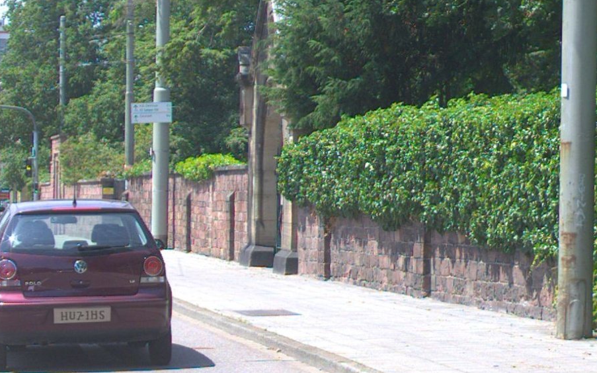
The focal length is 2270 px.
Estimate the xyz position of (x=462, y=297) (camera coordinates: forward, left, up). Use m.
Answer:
(28.30, -2.05, -1.38)

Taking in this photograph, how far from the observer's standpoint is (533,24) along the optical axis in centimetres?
3610

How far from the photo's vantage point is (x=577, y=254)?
74.0 ft

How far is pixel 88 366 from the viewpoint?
20387mm

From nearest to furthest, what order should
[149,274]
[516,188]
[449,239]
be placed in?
[149,274]
[516,188]
[449,239]

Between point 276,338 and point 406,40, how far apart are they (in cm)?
1385

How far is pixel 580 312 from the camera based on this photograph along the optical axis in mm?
20828

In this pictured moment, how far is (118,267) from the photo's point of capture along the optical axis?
1889 centimetres

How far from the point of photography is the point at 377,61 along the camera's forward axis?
35810 millimetres

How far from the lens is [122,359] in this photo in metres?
21.2

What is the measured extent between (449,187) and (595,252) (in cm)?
708

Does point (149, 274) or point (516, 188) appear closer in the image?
point (149, 274)

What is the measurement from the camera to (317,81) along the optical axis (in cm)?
3715

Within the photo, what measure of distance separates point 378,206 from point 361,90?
317 centimetres

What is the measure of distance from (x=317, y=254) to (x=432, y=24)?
4500mm

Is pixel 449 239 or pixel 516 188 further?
pixel 449 239

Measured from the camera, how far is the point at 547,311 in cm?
2436

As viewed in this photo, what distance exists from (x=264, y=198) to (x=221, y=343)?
21878mm

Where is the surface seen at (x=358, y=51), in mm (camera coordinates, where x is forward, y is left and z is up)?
(35593, -947, 2098)

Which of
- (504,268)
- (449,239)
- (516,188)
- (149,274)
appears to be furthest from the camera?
(449,239)

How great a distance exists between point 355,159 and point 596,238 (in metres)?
13.3

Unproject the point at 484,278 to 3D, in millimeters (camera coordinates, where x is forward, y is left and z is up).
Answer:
(27323, -2251, -1102)
